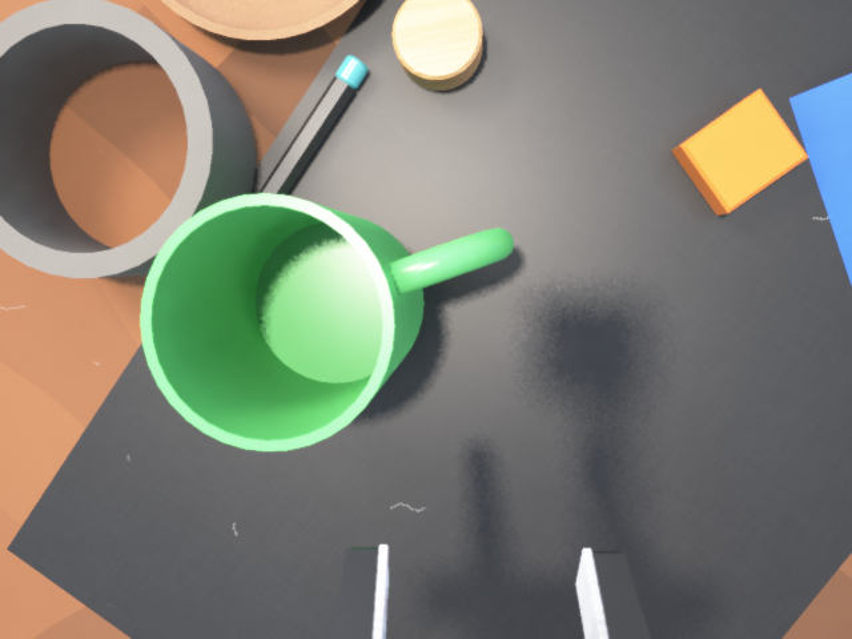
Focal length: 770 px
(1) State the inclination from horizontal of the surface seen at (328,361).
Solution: 0 deg
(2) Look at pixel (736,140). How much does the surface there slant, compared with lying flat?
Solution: 0 deg
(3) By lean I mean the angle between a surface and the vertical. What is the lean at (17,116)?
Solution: 0 deg
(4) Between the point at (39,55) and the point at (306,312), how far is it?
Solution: 13.1 cm
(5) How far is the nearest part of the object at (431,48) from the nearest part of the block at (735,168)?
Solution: 8.0 cm
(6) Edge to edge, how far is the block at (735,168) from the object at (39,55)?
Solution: 16.0 cm
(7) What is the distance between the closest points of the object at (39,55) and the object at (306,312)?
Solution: 1.6 cm
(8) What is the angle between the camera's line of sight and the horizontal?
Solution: 84 deg
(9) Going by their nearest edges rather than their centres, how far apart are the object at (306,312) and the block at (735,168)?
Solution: 7.6 cm
